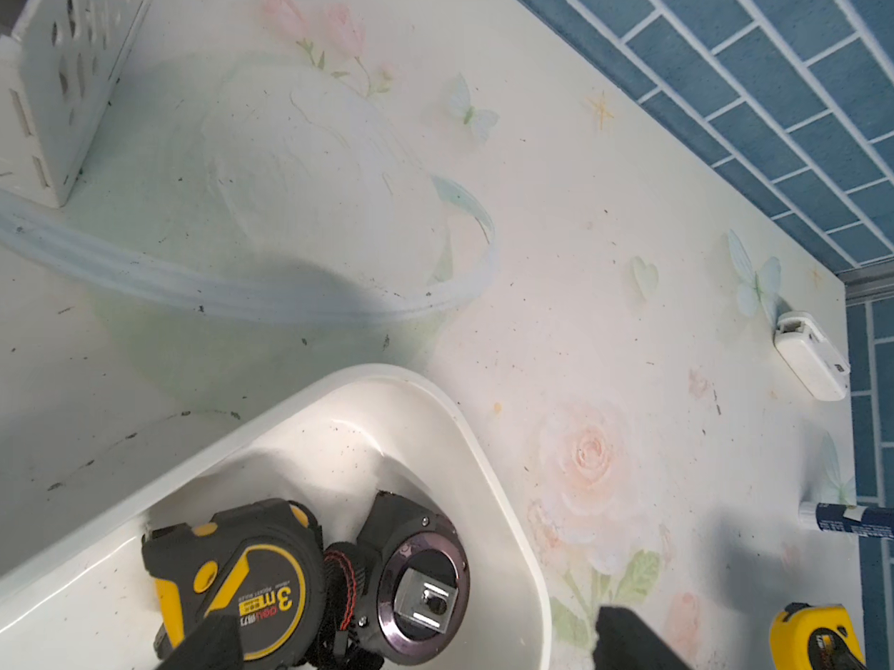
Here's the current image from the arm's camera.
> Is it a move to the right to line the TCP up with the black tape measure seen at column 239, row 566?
no
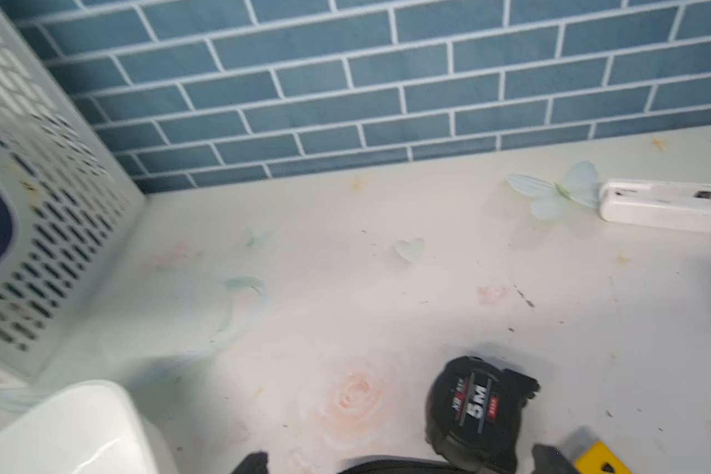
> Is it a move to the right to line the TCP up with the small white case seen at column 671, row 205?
yes
